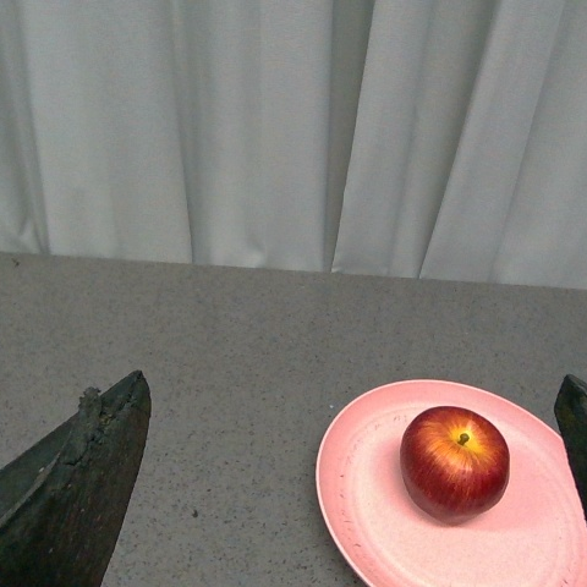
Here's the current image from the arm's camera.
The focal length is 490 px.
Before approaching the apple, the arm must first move 3.8 inches right and 7.9 inches down.
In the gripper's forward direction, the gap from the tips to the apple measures 6.4 inches.
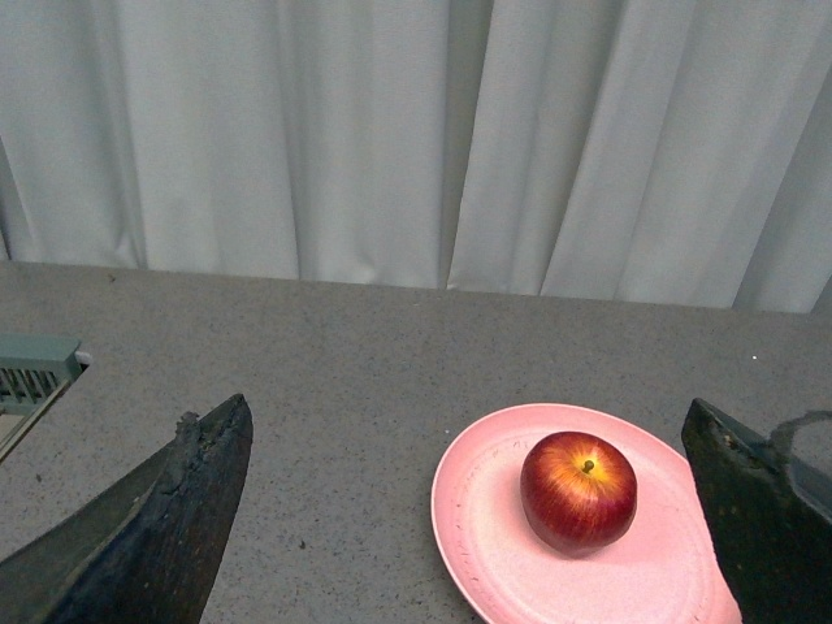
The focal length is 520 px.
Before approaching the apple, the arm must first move 3.9 inches right and 7.9 inches down.
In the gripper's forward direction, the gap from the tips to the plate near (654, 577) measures 5.6 inches.
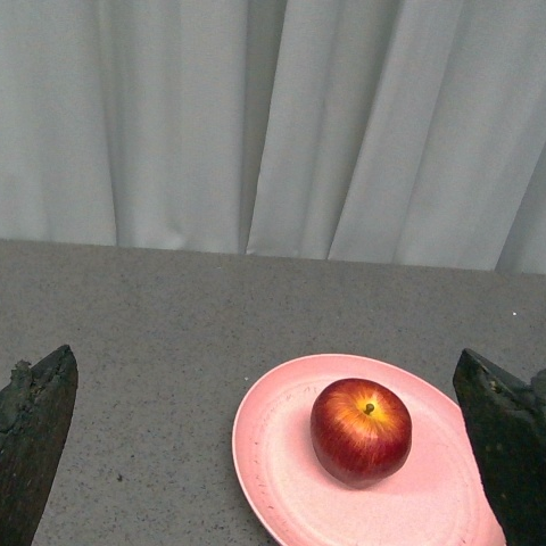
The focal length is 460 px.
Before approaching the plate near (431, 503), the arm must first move 6.4 inches right and 10.7 inches down.
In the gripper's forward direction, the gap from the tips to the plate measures 5.7 inches.
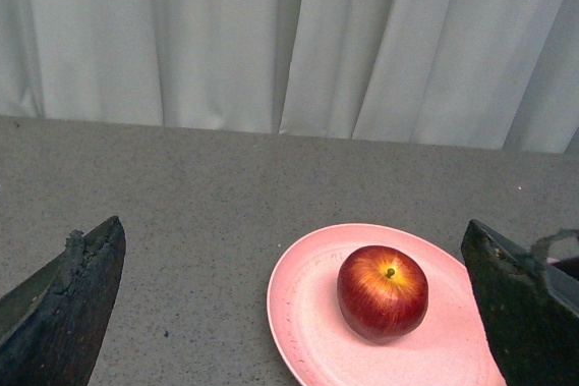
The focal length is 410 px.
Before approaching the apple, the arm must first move 3.9 inches right and 7.8 inches down.
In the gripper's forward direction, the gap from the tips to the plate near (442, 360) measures 5.6 inches.
